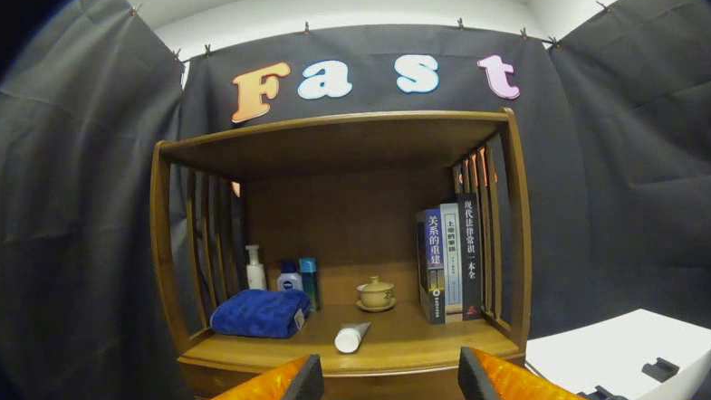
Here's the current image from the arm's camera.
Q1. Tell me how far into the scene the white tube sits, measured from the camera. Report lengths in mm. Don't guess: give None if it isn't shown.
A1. About 418 millimeters

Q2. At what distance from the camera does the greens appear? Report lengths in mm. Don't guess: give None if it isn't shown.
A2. None

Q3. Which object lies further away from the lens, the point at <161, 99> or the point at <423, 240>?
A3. The point at <161, 99>

